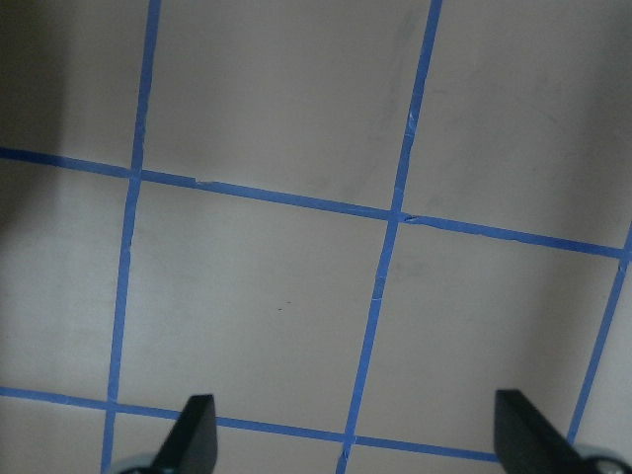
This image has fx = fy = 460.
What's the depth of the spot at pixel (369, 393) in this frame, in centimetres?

48.0 centimetres

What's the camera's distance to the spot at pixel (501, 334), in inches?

18.7 inches

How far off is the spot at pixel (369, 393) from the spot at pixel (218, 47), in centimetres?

37.2 centimetres

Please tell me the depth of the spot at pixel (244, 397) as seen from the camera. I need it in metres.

0.475 metres

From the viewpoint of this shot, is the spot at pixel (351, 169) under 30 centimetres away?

no

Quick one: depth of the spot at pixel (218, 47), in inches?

16.2 inches

